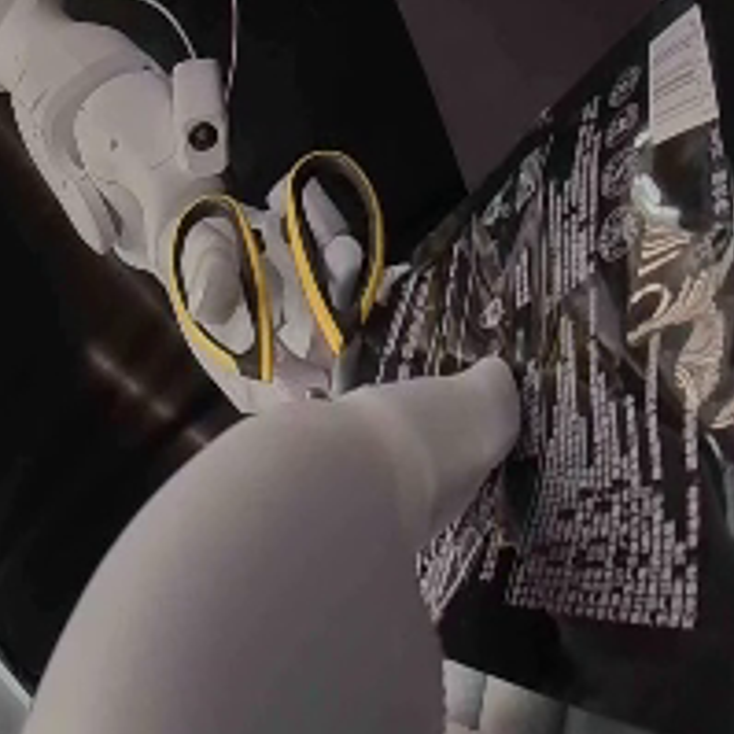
So how far away from us is the surface at (x=116, y=337) in this picture?

~110.1 cm

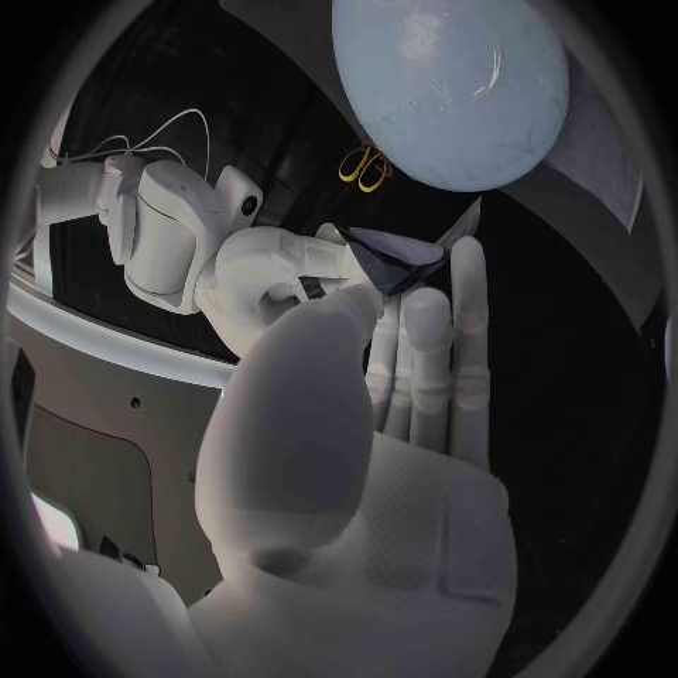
So how far away from us is the surface at (x=298, y=180) in this picture?

~100.3 cm

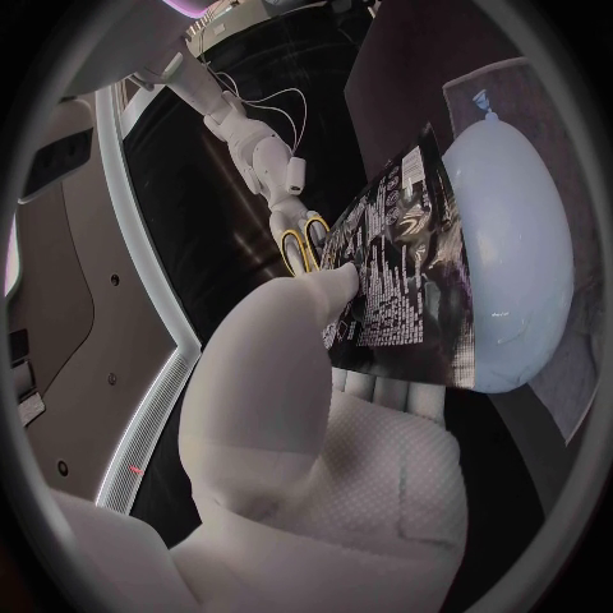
So how far away from us is the surface at (x=188, y=151) in this picture?

~89.0 cm

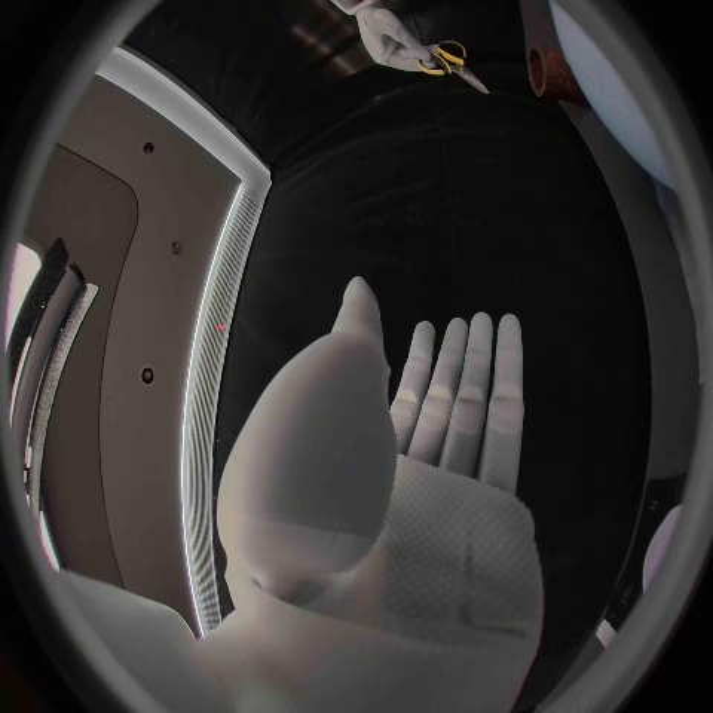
So how far away from us is the surface at (x=311, y=222) in this picture?

~94.5 cm

